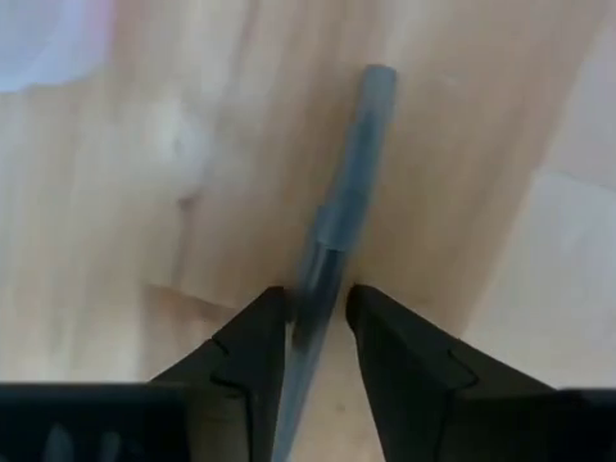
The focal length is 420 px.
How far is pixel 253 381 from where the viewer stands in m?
0.061

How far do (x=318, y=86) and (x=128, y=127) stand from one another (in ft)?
0.139

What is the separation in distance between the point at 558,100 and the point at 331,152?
5.0 centimetres

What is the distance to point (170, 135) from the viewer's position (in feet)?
0.295

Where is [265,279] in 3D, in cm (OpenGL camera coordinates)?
(-1.0, -1.2, -9.9)

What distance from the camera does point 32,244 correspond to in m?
0.094

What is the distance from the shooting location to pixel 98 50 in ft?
0.278

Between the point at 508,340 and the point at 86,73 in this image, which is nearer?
the point at 86,73

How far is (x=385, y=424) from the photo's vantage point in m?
0.085

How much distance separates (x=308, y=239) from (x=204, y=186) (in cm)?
2.7

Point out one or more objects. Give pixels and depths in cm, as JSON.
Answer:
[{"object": "dark grey pen", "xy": [347, 193], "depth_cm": 9.4}]

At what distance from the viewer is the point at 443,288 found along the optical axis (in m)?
0.102

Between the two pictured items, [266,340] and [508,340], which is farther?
[508,340]

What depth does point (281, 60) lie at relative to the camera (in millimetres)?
87

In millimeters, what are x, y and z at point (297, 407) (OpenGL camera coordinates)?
(-3, -46, -107)

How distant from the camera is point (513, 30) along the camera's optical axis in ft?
0.290

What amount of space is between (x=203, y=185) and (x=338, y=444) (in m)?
0.078
